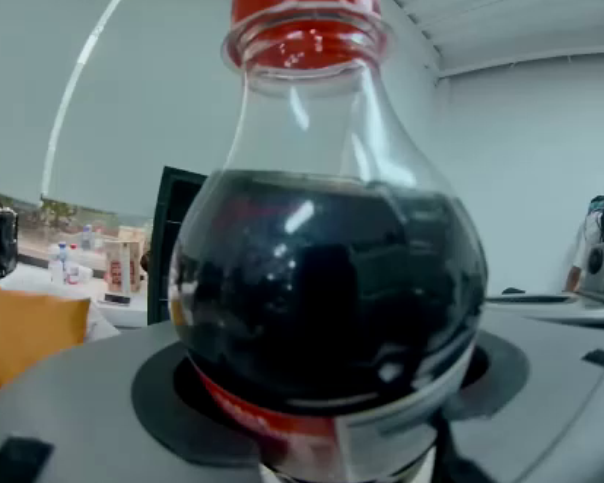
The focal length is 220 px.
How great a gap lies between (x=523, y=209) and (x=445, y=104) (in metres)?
1.332

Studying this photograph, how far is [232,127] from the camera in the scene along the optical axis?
1116 millimetres

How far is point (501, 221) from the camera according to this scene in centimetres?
144.9

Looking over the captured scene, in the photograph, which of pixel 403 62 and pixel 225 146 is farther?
pixel 403 62

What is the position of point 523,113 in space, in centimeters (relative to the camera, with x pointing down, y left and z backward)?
(-106.4, -198.1, -116.8)

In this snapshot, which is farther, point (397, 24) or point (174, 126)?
point (397, 24)

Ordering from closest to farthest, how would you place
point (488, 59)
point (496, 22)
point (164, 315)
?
point (164, 315) → point (496, 22) → point (488, 59)

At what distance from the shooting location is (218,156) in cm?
113.0

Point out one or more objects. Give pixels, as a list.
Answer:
- dark bottle [328, 305]

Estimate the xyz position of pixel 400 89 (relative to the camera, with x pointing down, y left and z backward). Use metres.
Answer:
(-1.286, -0.834, -1.476)

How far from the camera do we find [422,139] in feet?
5.766

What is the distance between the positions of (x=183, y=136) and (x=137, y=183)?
330 mm

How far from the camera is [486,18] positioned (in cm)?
86.9

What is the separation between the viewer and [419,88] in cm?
160.1

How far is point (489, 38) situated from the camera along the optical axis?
1051 millimetres

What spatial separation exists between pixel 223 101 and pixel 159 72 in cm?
38.0

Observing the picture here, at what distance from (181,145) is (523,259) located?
8.395 ft

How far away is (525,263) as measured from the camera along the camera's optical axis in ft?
4.295
